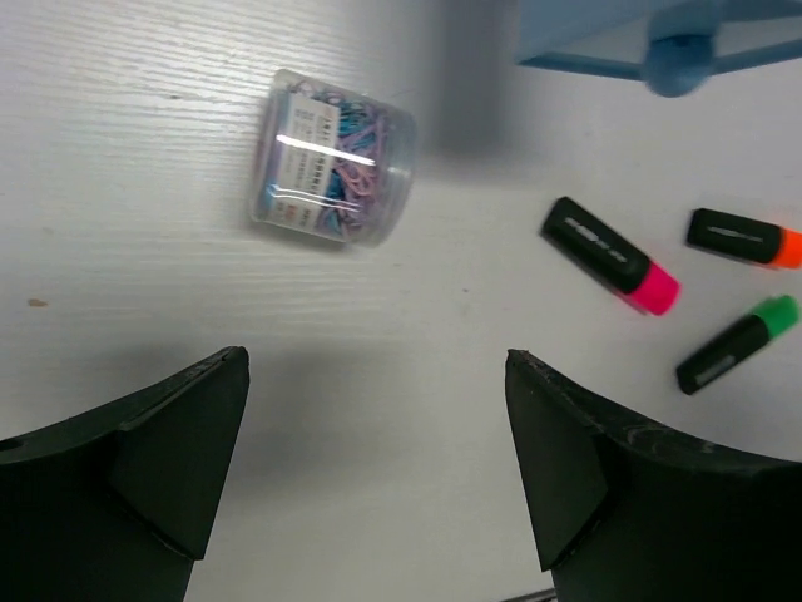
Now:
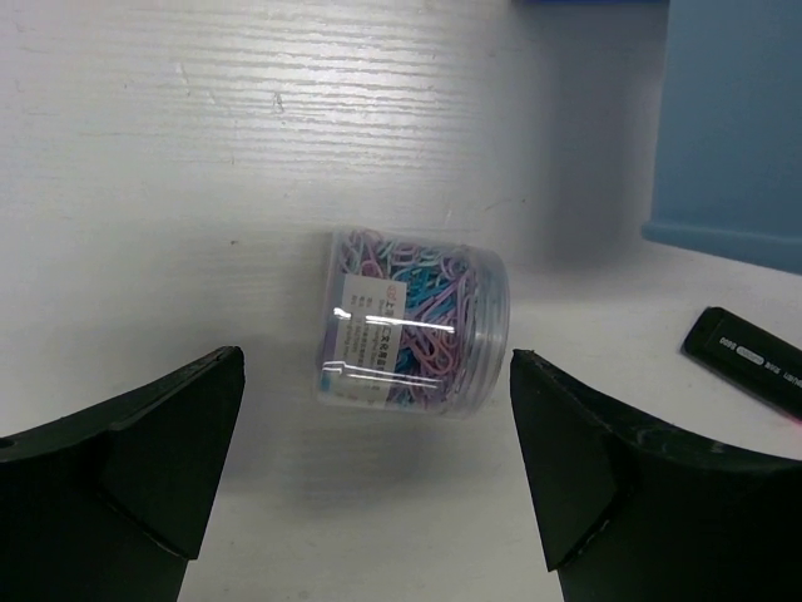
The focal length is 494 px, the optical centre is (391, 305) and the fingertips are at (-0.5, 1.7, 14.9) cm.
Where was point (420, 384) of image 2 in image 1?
[344, 207]
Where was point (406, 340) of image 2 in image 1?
[337, 164]
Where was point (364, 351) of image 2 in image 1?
[302, 173]
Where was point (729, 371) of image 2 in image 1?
[574, 247]
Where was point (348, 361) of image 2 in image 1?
[288, 184]
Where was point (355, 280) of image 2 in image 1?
[299, 98]
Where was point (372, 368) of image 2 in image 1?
[307, 191]
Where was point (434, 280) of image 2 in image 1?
[358, 121]
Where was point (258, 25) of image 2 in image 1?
out of view
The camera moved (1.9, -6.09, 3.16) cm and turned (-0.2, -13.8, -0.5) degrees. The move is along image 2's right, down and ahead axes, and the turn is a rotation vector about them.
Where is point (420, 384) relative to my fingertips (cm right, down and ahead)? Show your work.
Match in image 1: (344, 207)
Lens distortion: small
Without the rotation = (344, 207) rotated by (0.2, 13.8, 0.5) degrees = (465, 205)
Disparity in y = 205 - 384 = -179 px
Pixels from centre = 205 - 305 = -100 px
Depth = (focal length * move down - pixels from centre * move ahead) / disparity = (494 * (-6.09) - (-100) * 3.16) / (-179) = (-3008.46 - (-316)) / (-179) = -2692.46 / (-179) = 15.0 cm
Right of the camera = (x - centre x) * depth / focal length = (420 - 391) * 15.0 / 494 = 0.9 cm
Down from the camera = (y - centre y) * depth / focal length = (384 - 305) * 15.0 / 494 = 2.4 cm
From the fingertips = (right, down, depth) - fingertips = (0.9, 2.4, 15.0) - (-0.5, 1.7, 14.9) = (1.4, 0.7, 0.1) cm
Would the fingertips close on that exact spot? yes
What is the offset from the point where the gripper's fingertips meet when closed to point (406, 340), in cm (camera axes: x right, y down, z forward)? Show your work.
Match in image 1: (337, 164)
Lens distortion: small
Without the rotation = (337, 164) rotated by (0.2, 13.8, 0.5) degrees = (458, 162)
Disparity in y = 162 - 340 = -178 px
Pixels from centre = 162 - 305 = -143 px
Depth = (focal length * move down - pixels from centre * move ahead) / disparity = (494 * (-6.09) - (-143) * 3.16) / (-178) = (-3008.46 - (-451.88)) / (-178) = -2556.58 / (-178) = 14.4 cm
Right of the camera = (x - centre x) * depth / focal length = (406 - 391) * 14.4 / 494 = 0.4 cm
Down from the camera = (y - centre y) * depth / focal length = (340 - 305) * 14.4 / 494 = 1.0 cm
From the fingertips = (right, down, depth) - fingertips = (0.4, 1.0, 14.4) - (-0.5, 1.7, 14.9) = (0.9, -0.7, -0.5) cm
Would the fingertips close on that exact spot? yes
